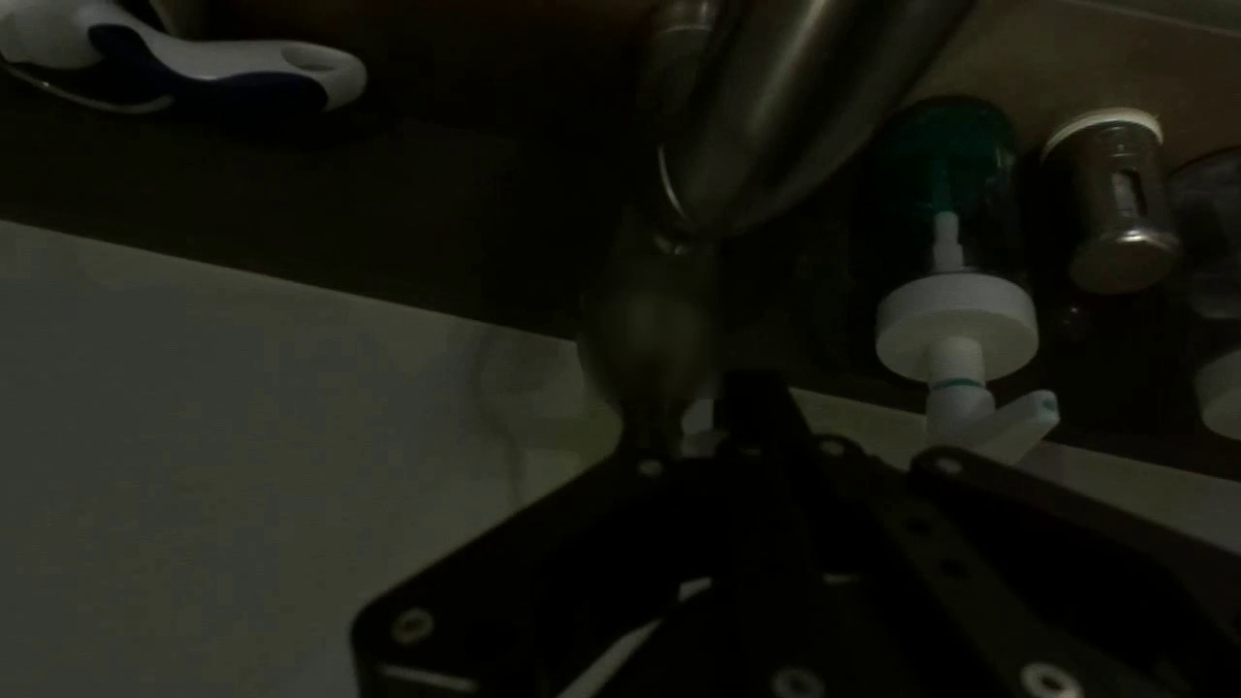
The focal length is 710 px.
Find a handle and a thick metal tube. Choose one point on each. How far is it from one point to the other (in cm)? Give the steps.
Handle: at (243, 76), depth ≈ 30.8 cm
Thick metal tube: at (820, 61), depth ≈ 10.4 cm
Offset in the image plane ≈ 20.8 cm
Depth offset = 30.8 - 10.4 = 20.4 cm
Distance = sqrt(offset in the image plane^2 + depth offset^2) = sqrt(20.8^2 + 20.4^2) = 29.1 cm
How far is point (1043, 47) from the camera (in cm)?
28.8
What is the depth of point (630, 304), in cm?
23.3
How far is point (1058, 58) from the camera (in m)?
0.29
